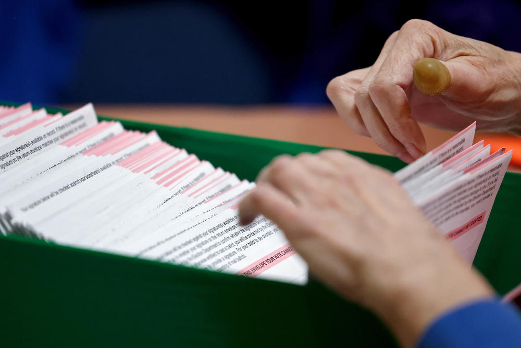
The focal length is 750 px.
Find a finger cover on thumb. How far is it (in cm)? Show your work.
Pixel: (431, 76)
Opposite edges: (416, 63), (446, 90)
Size in pixels = √((446 − 416)² + (90 − 63)²) = 40 px
Physical size ≈ 2.2 cm
Distance = focal length × physical size / size in pixels = 750 × 2.2 / 40 = 41.3 cm
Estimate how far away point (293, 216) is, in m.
0.313
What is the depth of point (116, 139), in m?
0.453
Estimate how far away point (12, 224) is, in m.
0.374
